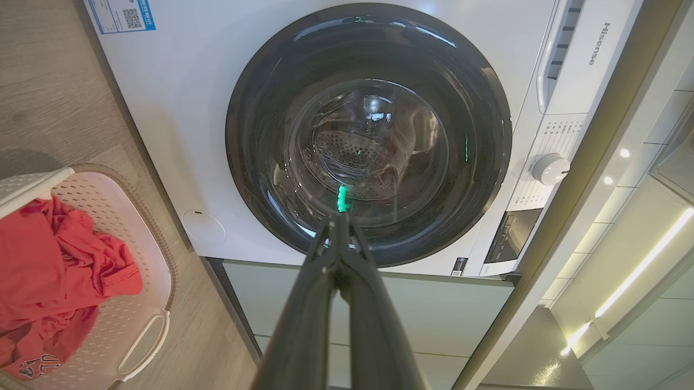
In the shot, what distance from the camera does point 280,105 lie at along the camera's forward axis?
436 mm

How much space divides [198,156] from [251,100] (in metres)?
0.196

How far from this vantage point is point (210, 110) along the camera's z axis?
466mm

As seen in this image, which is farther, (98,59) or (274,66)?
(98,59)

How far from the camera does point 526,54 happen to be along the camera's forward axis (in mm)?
352

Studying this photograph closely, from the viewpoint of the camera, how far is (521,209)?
0.499 metres

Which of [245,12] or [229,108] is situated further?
[229,108]

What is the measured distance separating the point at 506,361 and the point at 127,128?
1566mm

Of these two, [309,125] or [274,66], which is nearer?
[274,66]

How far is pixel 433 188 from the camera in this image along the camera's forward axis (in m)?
0.508

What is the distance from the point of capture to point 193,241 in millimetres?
693

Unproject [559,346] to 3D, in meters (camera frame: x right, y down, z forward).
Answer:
(0.987, 0.709, 1.221)

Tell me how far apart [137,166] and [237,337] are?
78.6 cm

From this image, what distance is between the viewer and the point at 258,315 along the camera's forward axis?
90.5 centimetres

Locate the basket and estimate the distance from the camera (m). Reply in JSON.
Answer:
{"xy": [134, 304], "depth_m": 0.450}

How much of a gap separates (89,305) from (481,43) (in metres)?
0.703

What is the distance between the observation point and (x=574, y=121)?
39.5 centimetres

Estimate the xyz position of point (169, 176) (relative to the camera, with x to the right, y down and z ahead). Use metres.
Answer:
(-0.387, -0.040, 0.574)
